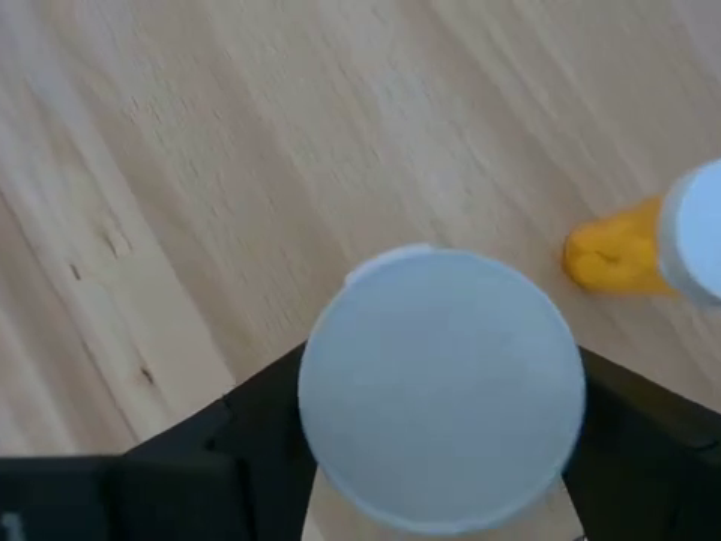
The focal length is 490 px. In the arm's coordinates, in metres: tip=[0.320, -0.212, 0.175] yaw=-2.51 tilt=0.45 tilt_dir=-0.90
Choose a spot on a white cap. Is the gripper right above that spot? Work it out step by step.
White cap: pixel (440, 389)
Going straight down, the gripper lands at: (434, 354)
Gap right in the picture ≈ -0.002 m
Gap up in the picture ≈ -0.002 m
Picture right, in the arm's axes = (cos(yaw), sin(yaw)) = (cos(-2.51), sin(-2.51)) = (-0.807, -0.590)
Picture up, in the arm's axes = (-sin(yaw), cos(yaw)) = (0.590, -0.807)
Move = gap right × picture right + gap up × picture up = -0.002 × (-0.807, -0.590) + (-0.002) × (0.590, -0.807) = (0.000, 0.003) m
Goal = tip + move = (0.320, -0.212) + (0.000, 0.003) = (0.320, -0.209) m
Length of the move = √(0.000² + 0.003²) = 0.003 m
Lined up (within 0.02 m)? 0.003 < 0.02, so yes
